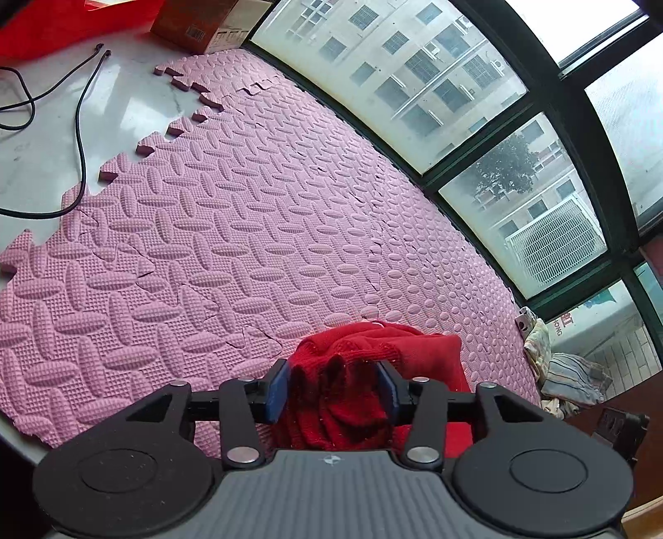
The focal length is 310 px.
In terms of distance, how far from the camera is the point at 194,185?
0.250 metres

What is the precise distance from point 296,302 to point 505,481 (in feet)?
0.752

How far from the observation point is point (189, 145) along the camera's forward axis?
0.271 meters

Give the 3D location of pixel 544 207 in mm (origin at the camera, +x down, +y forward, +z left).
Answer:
(-240, 705, -602)

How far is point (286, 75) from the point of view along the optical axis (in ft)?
1.833

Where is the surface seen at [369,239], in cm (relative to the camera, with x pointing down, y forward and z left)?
(-7.1, 40.7, -4.9)

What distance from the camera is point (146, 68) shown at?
292 millimetres

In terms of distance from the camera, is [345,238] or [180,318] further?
[345,238]

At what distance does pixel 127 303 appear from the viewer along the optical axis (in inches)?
6.42

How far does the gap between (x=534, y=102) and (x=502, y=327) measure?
54.0 centimetres

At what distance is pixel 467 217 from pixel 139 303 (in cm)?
82.6

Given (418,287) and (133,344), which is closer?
(133,344)

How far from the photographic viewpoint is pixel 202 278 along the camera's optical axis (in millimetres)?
212

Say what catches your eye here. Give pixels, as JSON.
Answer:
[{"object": "garment", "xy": [373, 353]}]

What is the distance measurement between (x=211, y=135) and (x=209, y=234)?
15.1 cm

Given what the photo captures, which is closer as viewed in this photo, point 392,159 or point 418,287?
point 418,287

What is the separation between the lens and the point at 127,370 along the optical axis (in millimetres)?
145

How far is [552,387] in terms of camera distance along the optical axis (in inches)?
25.12
